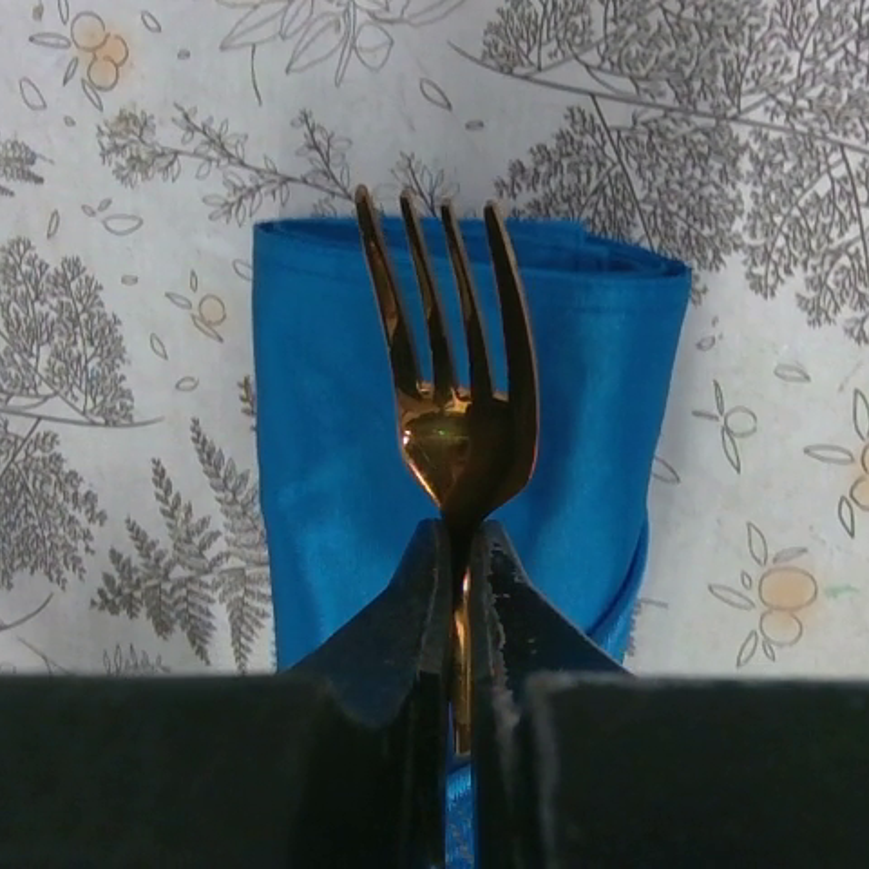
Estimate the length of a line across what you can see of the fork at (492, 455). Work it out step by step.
Real span: about 2.2 cm
Edge pixels: (411, 471), (537, 447)
Apparent span = sqrt((537 - 411)^2 + (471 - 447)^2) = 128 px
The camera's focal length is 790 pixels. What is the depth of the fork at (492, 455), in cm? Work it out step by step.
Distance from the camera = focal length * real span / apparent span = 790 * 2.2 / 128 = 13.6 cm
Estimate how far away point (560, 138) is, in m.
0.170
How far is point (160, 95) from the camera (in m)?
0.188
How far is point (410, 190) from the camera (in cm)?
18.0
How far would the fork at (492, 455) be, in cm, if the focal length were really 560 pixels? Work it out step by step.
Distance from the camera = focal length * real span / apparent span = 560 * 2.2 / 128 = 9.6 cm
